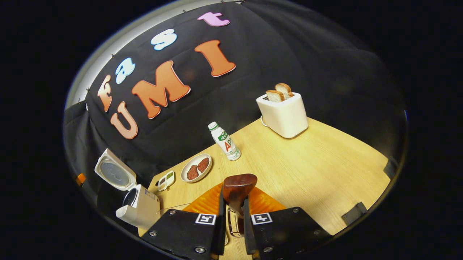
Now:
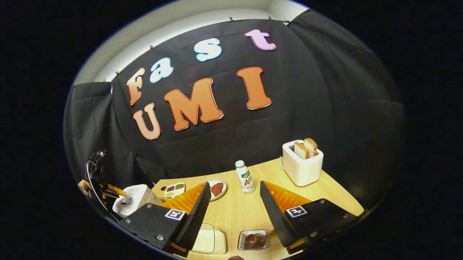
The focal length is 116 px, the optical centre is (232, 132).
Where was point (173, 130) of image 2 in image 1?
[148, 120]
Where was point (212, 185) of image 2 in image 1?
[198, 163]
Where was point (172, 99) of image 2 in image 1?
[139, 90]
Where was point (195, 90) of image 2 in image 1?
[158, 75]
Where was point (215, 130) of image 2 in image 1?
[187, 106]
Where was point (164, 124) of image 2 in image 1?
[138, 117]
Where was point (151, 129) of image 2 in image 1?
[129, 127]
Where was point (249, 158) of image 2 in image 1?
[230, 125]
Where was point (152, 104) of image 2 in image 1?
[122, 102]
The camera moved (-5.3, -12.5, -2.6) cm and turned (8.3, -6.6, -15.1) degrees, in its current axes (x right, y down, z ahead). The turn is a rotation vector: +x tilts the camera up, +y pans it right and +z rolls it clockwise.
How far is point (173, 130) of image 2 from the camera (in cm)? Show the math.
Match in image 1: (148, 120)
Lens distortion: too large to triangulate
Depth by eye ≈ 77.5 cm
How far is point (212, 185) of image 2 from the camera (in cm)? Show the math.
Match in image 1: (198, 163)
Lens distortion: too large to triangulate
Depth by eye ≈ 61.4 cm
